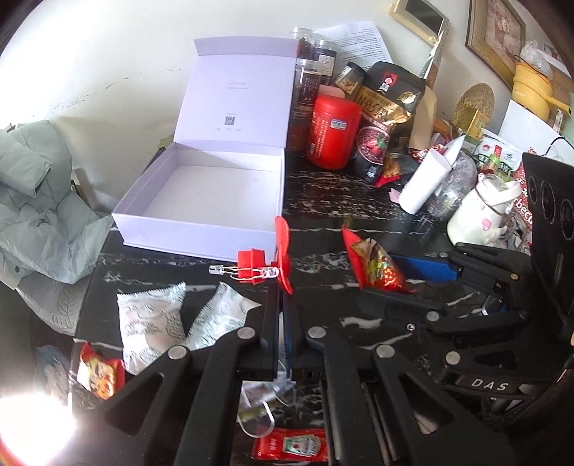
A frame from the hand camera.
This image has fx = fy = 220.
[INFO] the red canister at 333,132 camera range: 16 in.
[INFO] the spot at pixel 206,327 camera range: 7 in.
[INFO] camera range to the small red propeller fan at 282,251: 5 in.
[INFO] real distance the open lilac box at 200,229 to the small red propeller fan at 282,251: 6 in.
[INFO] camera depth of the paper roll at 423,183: 14 in.
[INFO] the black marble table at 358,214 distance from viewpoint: 15 in.
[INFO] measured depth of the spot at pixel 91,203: 27 in.
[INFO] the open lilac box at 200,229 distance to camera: 9 in.
